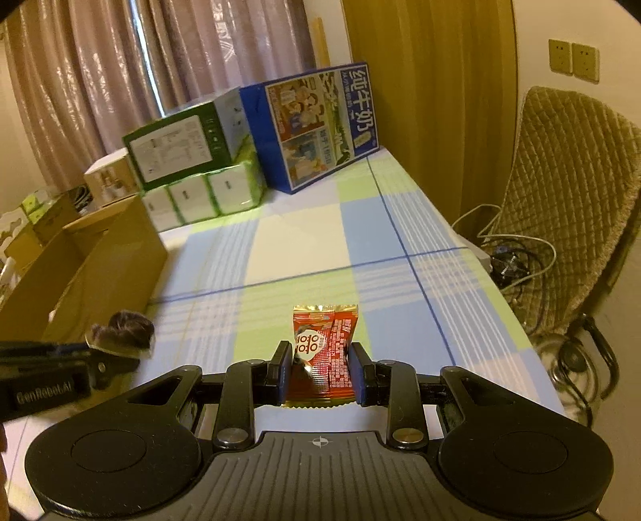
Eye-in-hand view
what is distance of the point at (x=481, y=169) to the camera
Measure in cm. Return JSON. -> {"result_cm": 81.6}
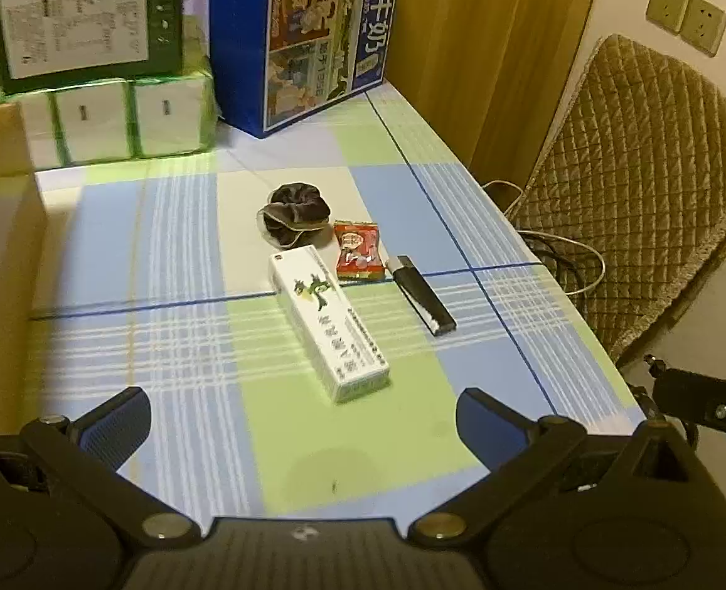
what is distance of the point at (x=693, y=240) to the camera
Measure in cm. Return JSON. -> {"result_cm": 63.8}
